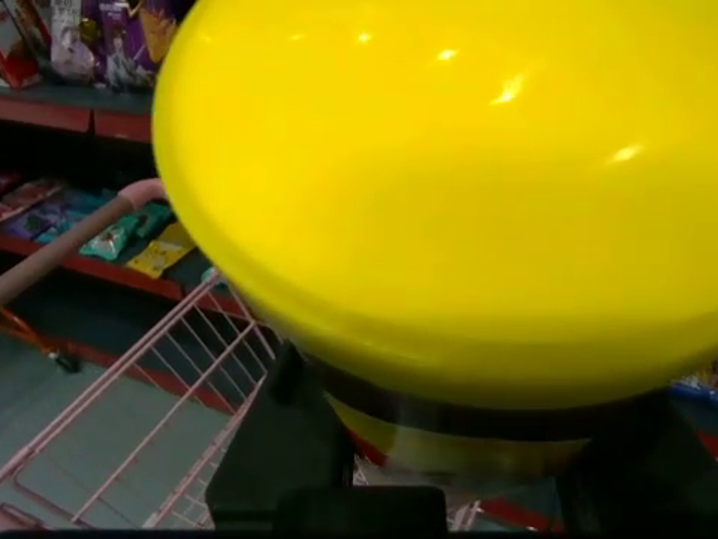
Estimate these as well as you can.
- what depth is the point at x=50, y=330 at
Report lengths in meters.
= 1.63
- what depth is the point at x=26, y=357 at
Report lengths in meters.
= 1.73
- what depth is the point at x=63, y=301 at
Report lengths in meters.
= 1.70
- what depth is the point at x=99, y=126 at
Report lengths in meters.
= 0.86
